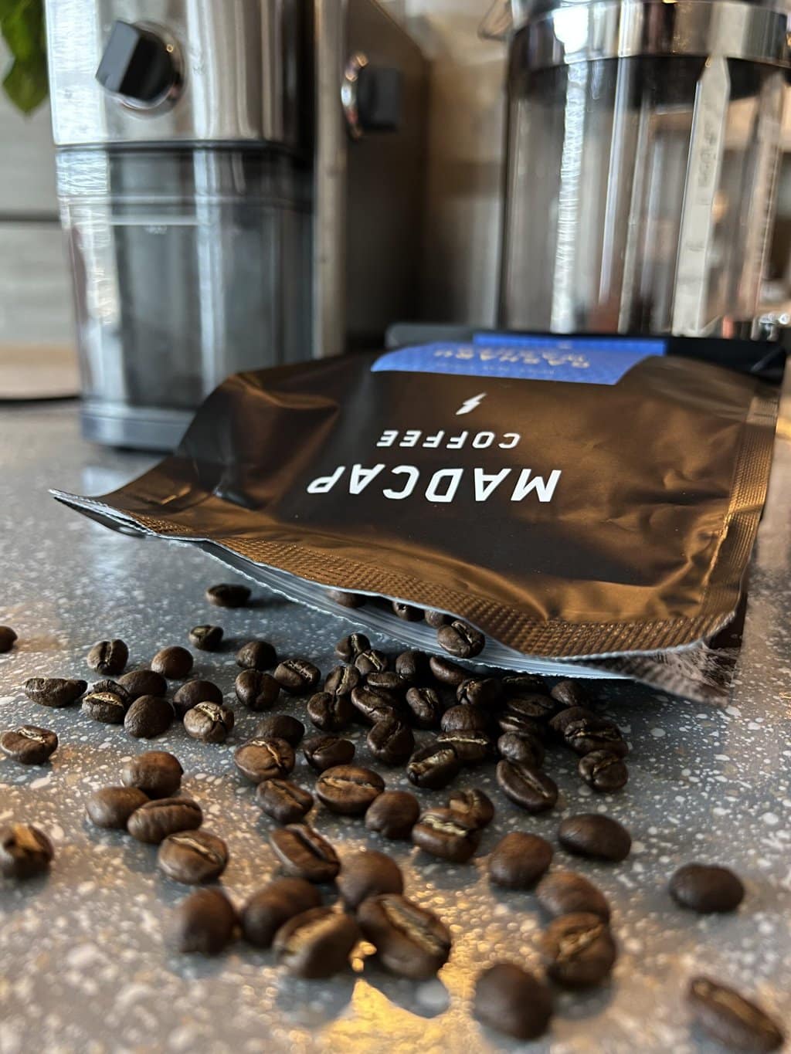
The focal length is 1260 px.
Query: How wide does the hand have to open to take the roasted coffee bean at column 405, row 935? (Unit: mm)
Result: 9 mm
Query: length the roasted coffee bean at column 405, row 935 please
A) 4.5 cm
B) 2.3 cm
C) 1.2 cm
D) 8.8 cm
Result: C)
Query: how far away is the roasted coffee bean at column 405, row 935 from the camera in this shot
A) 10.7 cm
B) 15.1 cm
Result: B)
